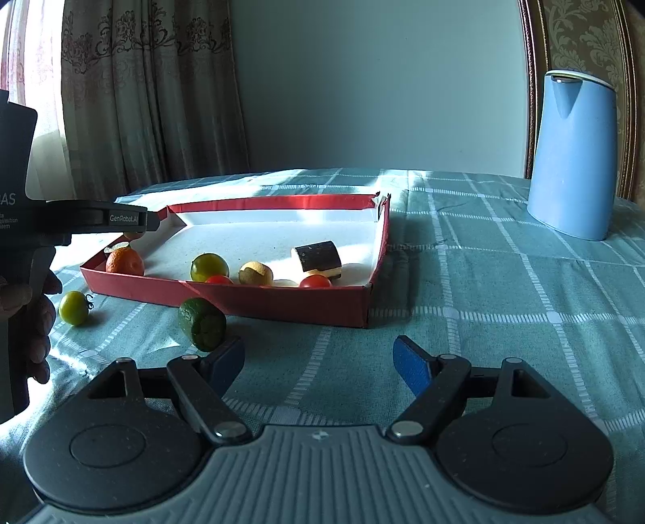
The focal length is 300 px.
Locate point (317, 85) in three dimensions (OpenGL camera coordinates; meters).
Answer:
(-0.007, 0.746, -1.071)

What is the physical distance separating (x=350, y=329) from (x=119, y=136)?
3.580 ft

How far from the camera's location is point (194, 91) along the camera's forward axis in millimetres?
1074

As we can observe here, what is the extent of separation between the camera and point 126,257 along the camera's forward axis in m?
0.264

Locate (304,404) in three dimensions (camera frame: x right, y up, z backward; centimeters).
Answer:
(-0.8, -7.6, -15.5)

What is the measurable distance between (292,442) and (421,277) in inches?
8.76

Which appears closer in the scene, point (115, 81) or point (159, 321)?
point (159, 321)

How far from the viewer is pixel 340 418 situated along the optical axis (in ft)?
0.472

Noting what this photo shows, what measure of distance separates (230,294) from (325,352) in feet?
0.264

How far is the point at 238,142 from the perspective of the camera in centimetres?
134.4

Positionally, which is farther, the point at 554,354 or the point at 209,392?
the point at 554,354

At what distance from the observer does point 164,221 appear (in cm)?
40.9

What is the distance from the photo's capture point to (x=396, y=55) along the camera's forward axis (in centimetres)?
87.3

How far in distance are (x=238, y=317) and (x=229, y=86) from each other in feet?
4.539

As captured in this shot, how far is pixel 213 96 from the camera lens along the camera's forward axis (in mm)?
1142

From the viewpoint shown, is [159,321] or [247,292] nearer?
[247,292]

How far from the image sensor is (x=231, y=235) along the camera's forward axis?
1.204ft

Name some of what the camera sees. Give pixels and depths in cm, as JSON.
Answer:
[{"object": "tablecloth", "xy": [504, 290], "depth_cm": 22.2}, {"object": "green chunk", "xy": [202, 323], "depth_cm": 19.0}]
